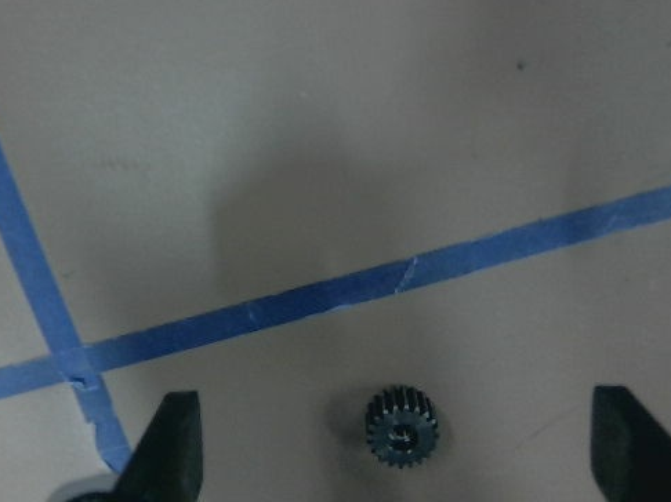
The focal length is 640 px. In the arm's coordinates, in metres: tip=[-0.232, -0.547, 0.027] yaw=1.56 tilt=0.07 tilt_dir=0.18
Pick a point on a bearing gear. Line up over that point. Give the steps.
Bearing gear: at (401, 418)
Going straight down, the gripper lands at: (382, 342)
Error right in the picture ≈ 0.004 m
Error up in the picture ≈ -0.022 m
Picture right, in the arm's axes = (cos(yaw), sin(yaw)) = (cos(1.56), sin(1.56)) = (0.011, 1.000)
Picture up, in the arm's axes = (-sin(yaw), cos(yaw)) = (-1.000, 0.011)
Move = error right · picture right + error up · picture up = 0.004 · (0.011, 1.000) + (-0.022) · (-1.000, 0.011) = (0.022, 0.004) m
Goal = tip + move = (-0.232, -0.547) + (0.022, 0.004) = (-0.210, -0.543) m
Length of the move = √(0.022² + 0.004²) = 0.022 m
Lined up before the move (within 0.02 m)? 0.022 ≥ 0.02, so no
